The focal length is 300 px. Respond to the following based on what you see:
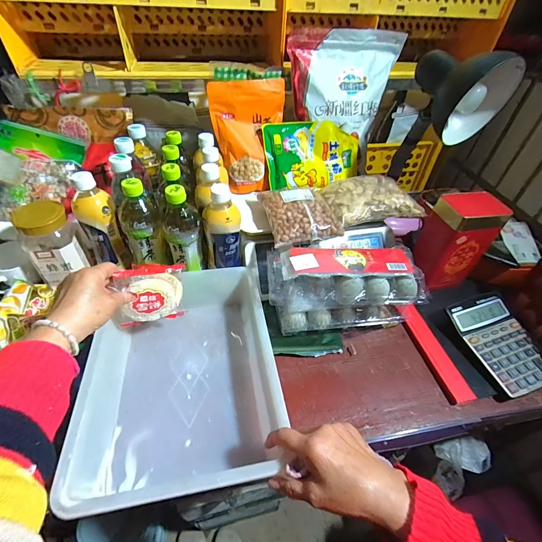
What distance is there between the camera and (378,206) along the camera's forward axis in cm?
59.7

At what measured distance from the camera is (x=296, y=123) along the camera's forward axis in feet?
2.145

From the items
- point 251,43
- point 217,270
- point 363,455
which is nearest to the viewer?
point 363,455

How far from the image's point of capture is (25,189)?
0.600 metres

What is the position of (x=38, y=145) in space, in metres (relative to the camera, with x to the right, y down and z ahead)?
(-0.477, -0.258, 0.624)

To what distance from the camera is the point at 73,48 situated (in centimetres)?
72.7

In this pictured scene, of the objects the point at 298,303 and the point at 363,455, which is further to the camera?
the point at 298,303

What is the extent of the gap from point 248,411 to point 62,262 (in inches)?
15.96

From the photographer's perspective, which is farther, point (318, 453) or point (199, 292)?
point (199, 292)

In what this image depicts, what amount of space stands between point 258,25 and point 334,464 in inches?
34.20

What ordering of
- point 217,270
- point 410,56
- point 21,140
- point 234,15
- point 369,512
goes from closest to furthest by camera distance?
point 369,512, point 217,270, point 21,140, point 234,15, point 410,56

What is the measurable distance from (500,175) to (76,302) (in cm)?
101.1

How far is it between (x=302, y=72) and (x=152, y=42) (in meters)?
0.405

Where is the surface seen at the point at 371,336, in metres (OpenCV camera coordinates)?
(0.181, 0.119, 0.549)

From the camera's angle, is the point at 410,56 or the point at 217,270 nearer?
the point at 217,270

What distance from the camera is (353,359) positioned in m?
0.515

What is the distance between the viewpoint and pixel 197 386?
1.515 ft

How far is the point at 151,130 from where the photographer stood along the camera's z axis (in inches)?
28.81

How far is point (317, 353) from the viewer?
0.517m

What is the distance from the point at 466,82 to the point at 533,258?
428 mm

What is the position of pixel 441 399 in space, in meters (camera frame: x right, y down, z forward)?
(0.268, 0.202, 0.479)

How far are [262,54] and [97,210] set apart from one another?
62.8 cm

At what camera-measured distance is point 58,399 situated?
29.6 centimetres
